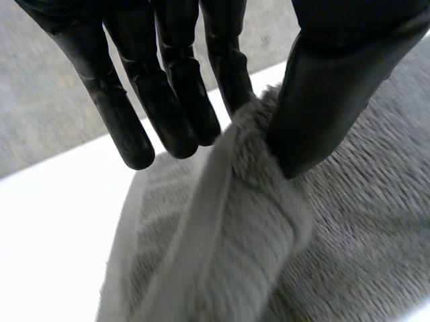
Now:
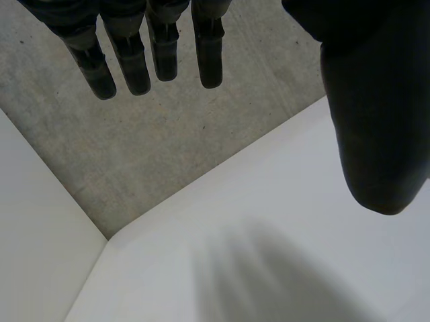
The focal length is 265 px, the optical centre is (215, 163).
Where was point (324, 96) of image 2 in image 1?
hidden
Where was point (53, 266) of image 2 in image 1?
out of view
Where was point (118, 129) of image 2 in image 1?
[11, 64]
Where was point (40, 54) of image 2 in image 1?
out of view
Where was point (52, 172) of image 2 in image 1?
out of view
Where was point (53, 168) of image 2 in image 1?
out of view
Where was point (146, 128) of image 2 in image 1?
[47, 71]
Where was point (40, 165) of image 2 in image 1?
out of view
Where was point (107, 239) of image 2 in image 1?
out of view
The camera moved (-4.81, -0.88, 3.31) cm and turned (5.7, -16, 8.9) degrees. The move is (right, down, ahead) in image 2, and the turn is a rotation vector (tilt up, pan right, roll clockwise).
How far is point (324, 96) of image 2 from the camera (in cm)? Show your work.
Match in image 1: hidden, so can't triangulate
Estimated depth ~ 67.3 cm
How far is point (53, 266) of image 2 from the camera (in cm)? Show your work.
Match in image 1: out of view, so can't triangulate
Estimated depth ~ 43.6 cm
